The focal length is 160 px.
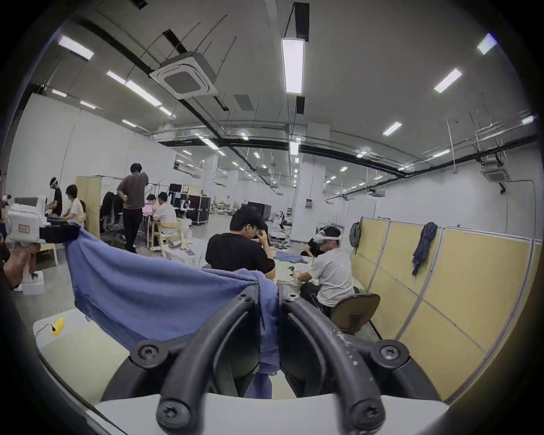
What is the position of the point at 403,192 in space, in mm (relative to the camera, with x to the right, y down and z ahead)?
(6523, -1268, 6193)

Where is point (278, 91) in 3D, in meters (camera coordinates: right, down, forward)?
(0.211, -4.216, 4.276)

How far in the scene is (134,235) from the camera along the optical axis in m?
2.145

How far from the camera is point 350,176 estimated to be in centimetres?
744.7

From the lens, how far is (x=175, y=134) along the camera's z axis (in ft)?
20.968

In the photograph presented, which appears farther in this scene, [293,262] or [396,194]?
[396,194]

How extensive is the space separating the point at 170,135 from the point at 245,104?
166.56 inches

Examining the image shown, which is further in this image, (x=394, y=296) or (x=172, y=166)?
(x=172, y=166)

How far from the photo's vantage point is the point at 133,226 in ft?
6.831

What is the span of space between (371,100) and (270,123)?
168.32 inches

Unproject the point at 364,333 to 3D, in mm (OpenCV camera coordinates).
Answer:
(1122, 1410, 1409)

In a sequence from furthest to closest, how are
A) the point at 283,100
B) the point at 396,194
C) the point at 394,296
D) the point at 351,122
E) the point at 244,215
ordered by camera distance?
the point at 396,194, the point at 351,122, the point at 283,100, the point at 394,296, the point at 244,215

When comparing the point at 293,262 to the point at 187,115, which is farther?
the point at 187,115

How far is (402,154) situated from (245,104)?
25.022 feet

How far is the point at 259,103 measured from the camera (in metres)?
5.158

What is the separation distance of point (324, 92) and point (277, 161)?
4117mm

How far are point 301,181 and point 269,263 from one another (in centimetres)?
562.9

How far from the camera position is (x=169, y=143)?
6.218 m

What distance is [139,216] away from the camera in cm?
213.0

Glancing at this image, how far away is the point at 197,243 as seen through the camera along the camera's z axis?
67.17 inches

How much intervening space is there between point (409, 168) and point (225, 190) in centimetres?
932.6

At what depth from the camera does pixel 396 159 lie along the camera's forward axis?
5946mm

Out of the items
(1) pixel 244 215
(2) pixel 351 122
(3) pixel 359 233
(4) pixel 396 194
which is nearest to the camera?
(1) pixel 244 215
